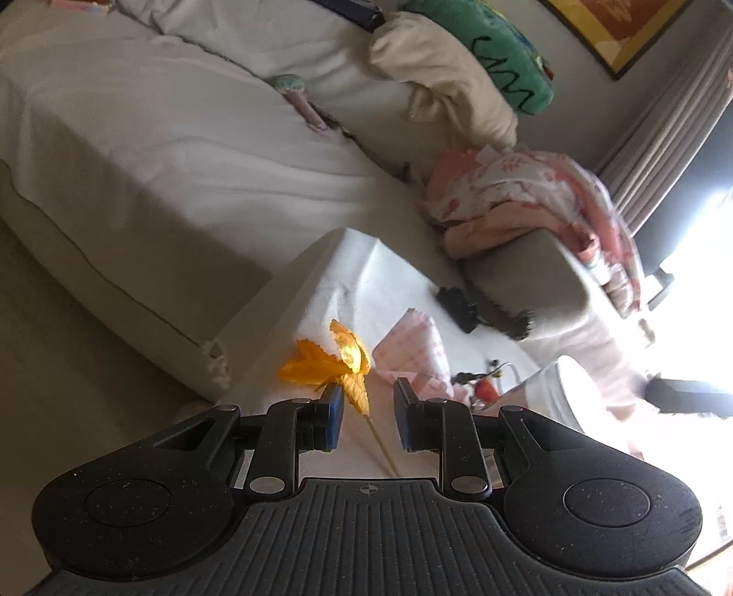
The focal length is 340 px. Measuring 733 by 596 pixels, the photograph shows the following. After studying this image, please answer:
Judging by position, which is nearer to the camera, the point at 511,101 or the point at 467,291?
the point at 467,291

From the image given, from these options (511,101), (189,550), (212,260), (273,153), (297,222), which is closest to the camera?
(189,550)

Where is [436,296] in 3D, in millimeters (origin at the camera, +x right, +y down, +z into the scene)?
(73, -7, 365)

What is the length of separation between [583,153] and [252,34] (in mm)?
1125

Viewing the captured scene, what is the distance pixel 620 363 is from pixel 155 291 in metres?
0.657

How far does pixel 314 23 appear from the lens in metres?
0.670

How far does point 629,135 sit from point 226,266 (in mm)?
1127

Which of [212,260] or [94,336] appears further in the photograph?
[94,336]

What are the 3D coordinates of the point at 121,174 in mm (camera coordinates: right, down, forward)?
(-299, -156, 316)

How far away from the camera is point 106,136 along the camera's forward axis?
0.313 metres

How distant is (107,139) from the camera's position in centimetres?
31.2

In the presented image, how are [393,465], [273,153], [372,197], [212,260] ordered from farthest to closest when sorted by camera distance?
[372,197]
[273,153]
[212,260]
[393,465]

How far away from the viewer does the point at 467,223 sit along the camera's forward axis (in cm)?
64.6

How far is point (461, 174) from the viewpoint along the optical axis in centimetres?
72.6

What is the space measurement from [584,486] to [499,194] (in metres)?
0.643

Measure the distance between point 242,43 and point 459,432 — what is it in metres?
1.036

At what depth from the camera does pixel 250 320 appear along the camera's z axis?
38.6 centimetres

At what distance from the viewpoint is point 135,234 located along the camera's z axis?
0.356 metres

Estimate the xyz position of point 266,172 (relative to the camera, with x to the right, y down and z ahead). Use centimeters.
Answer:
(-14.4, -18.5, 44.8)

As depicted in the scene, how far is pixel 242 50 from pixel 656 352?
8.875 feet

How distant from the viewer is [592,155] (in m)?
0.942

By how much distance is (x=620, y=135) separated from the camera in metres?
0.857

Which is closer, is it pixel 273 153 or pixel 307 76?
pixel 273 153
